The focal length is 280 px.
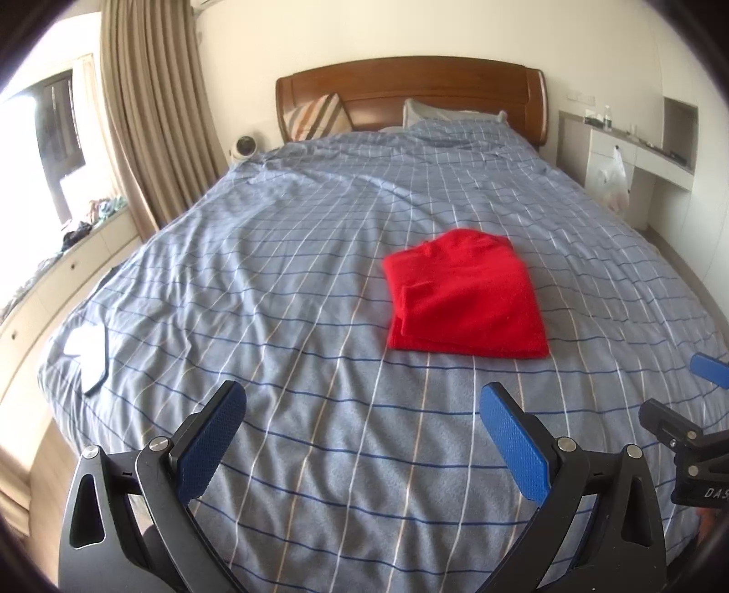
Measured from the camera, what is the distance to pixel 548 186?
719 millimetres

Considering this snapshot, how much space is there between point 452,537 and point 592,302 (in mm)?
377

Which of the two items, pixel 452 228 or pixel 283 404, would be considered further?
pixel 452 228

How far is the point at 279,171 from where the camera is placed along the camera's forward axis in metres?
1.007

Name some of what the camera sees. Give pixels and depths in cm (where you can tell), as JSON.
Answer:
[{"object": "red garment", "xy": [465, 297], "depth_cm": 30.1}, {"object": "blue checked bedcover", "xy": [296, 274], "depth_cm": 45.0}, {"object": "wooden headboard", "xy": [410, 87], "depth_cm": 136.2}, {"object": "plastic bag", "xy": [615, 178]}]

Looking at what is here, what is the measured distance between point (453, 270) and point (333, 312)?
0.570 ft

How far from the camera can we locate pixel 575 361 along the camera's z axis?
0.254 metres

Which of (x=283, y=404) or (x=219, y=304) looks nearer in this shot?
(x=283, y=404)

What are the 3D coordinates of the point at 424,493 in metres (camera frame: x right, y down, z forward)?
(0.052, 0.157, 0.188)

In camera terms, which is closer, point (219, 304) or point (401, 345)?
point (401, 345)

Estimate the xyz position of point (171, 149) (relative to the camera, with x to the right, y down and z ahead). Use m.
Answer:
(-1.409, -1.138, 1.500)

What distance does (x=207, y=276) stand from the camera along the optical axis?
1.579ft

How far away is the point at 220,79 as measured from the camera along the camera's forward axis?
5.063 feet

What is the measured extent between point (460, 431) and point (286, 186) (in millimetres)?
892

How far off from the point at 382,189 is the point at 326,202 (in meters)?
0.164

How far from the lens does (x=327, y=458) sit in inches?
8.81

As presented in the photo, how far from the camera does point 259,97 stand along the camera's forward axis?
1.632 meters

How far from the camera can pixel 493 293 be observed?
29.9 centimetres
